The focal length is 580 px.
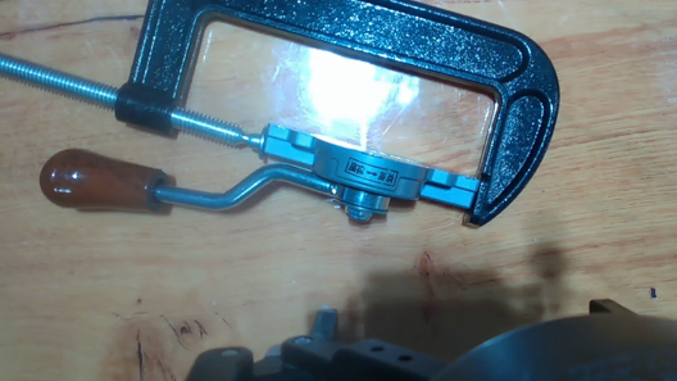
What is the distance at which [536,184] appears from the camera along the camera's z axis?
419 millimetres

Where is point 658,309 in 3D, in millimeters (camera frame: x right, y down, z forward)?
(234, 87, 421)

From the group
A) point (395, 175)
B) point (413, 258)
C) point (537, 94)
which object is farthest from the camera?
point (413, 258)

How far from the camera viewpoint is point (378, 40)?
1.328 ft

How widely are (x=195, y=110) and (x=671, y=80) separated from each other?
13.62 inches

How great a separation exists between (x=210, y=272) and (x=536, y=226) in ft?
0.792

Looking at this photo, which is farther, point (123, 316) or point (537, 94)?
point (123, 316)

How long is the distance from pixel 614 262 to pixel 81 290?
392mm

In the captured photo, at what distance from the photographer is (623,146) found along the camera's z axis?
0.415 m

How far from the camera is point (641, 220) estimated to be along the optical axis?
1.370 ft

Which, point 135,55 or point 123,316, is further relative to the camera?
point 123,316

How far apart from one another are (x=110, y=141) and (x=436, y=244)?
25.0cm

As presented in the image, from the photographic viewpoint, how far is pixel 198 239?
1.416ft

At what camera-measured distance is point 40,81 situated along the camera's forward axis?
41.4 centimetres

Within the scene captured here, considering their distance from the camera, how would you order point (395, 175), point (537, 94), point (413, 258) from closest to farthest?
point (395, 175) < point (537, 94) < point (413, 258)

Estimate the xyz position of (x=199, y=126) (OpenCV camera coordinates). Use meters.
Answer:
(-0.097, -0.045, 0.406)

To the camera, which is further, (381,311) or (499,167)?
(381,311)

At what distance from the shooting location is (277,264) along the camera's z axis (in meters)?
0.430

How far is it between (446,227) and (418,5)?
0.160 metres

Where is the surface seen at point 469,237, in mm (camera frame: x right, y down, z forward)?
(96, 35, 423)

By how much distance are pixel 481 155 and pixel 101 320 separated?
304 mm

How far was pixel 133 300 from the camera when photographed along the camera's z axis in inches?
17.18

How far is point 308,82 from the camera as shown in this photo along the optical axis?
421 mm
